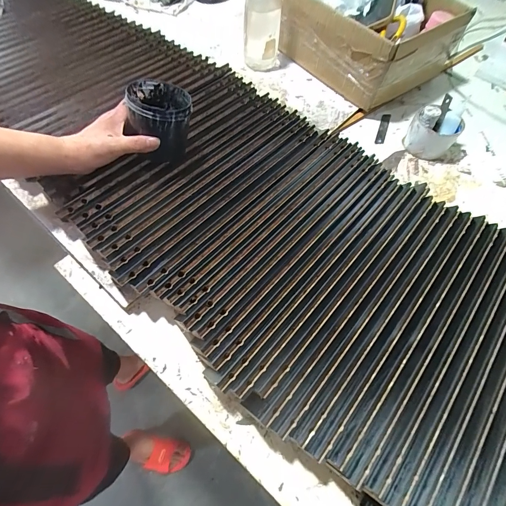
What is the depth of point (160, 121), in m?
0.37
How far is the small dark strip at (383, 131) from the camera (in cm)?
57.9
